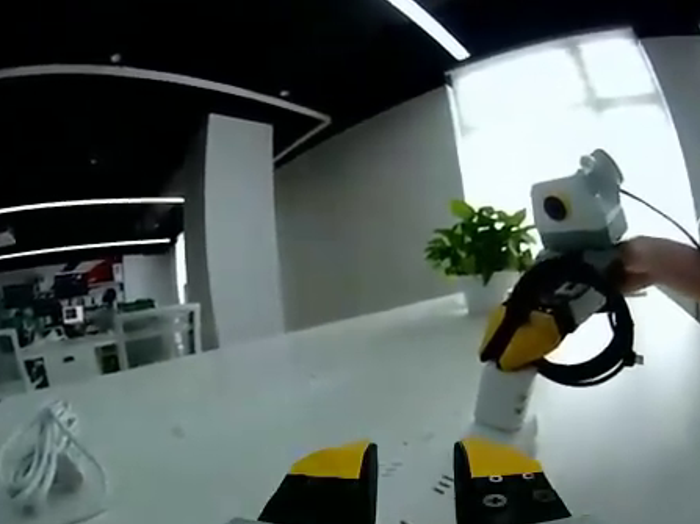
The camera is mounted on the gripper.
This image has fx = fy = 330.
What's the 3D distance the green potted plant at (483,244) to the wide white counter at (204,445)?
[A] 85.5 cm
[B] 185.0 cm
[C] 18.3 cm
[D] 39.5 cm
[A] 85.5 cm
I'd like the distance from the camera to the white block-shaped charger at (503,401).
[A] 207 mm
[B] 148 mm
[A] 207 mm
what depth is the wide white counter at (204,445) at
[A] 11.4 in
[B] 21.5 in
[A] 11.4 in
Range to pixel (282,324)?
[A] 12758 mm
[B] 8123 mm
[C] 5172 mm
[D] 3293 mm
[D] 3293 mm
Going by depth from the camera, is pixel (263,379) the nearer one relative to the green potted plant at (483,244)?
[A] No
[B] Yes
[B] Yes
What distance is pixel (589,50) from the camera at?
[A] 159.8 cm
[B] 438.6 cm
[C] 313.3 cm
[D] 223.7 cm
[A] 159.8 cm
